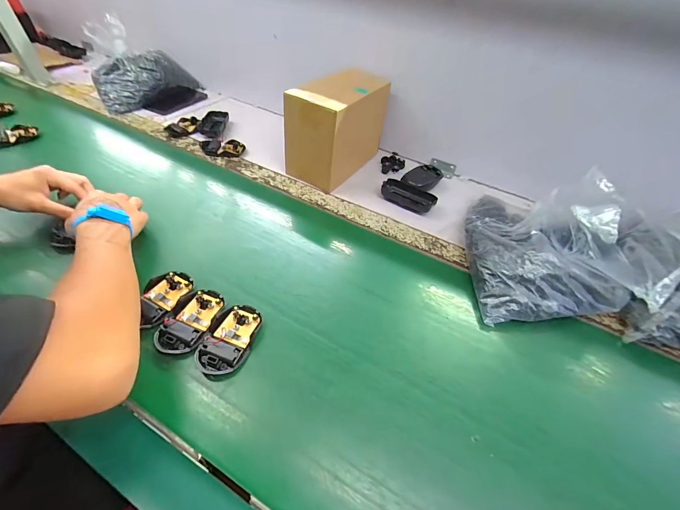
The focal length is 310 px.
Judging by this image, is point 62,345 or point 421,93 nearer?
point 62,345

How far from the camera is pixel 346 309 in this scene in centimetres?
44.3

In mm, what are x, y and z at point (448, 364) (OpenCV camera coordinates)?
(141, 142, 396)

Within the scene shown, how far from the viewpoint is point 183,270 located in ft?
1.511

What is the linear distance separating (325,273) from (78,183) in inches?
17.54

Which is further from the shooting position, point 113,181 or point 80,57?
point 80,57

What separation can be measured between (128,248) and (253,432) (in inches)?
10.55

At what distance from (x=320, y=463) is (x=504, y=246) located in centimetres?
39.0

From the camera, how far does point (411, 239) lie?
551 millimetres

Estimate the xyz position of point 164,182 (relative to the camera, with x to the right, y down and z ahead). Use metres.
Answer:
(-0.343, -0.142, 0.598)

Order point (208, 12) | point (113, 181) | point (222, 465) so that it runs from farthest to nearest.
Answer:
point (208, 12) → point (113, 181) → point (222, 465)

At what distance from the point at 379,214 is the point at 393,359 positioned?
294mm

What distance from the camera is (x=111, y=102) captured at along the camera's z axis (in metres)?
0.793

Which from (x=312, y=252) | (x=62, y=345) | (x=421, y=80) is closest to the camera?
(x=62, y=345)

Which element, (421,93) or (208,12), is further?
(208,12)

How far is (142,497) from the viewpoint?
27.9 centimetres

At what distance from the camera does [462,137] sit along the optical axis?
86.4cm

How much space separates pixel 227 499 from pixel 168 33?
154.8 cm

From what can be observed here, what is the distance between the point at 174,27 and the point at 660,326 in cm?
167.2

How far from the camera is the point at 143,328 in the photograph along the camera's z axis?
0.385 metres

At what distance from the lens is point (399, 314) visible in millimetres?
449

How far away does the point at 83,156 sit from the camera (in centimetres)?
64.4

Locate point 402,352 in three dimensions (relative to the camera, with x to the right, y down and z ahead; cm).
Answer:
(8.3, 13.0, 40.8)
